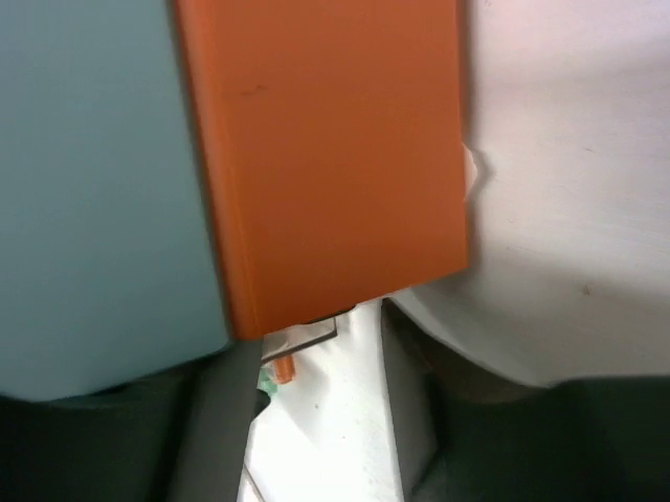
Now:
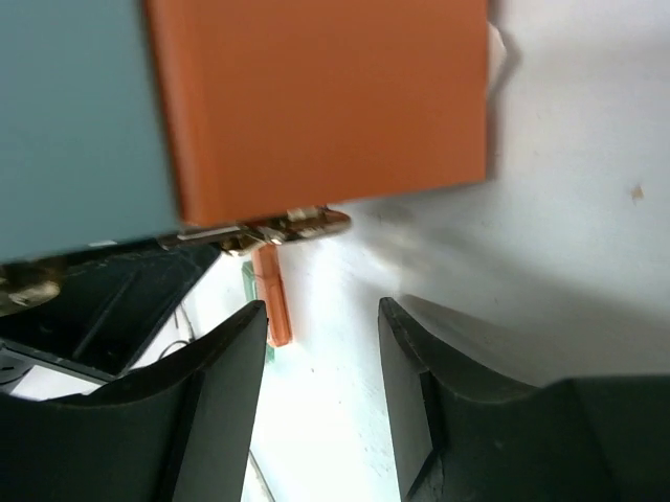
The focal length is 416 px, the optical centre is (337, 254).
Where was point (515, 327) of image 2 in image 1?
hidden
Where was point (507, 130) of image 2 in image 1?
[484, 226]
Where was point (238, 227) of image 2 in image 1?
moved
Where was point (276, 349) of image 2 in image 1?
[280, 386]
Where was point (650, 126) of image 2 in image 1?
[591, 242]
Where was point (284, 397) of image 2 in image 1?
[287, 431]
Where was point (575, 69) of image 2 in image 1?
[534, 189]
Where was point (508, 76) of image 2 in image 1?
[483, 184]
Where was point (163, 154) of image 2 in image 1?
[222, 288]
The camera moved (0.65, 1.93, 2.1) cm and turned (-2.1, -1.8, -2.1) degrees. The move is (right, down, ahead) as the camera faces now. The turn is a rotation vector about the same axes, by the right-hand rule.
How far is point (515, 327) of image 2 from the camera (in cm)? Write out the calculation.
Same point in image 1: hidden, so can't triangulate
Estimated depth ≈ 11.1 cm
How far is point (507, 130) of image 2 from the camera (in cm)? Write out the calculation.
Same point in image 1: (484, 226)
Lens distortion: small
Corrected for the turn = (484, 226) rotated by (2.1, 1.8, 2.1) degrees = (501, 216)
Parallax in y = 216 - 130 = 86 px
Pixels from centre = 216 - 254 = -38 px
Depth = (focal length · move down - pixels from centre · move ahead) / parallax = (416 · 1.93 - (-38) · 2.1) / 86 = (802.88 - (-79.8)) / 86 = 882.68 / 86 = 10.3 cm
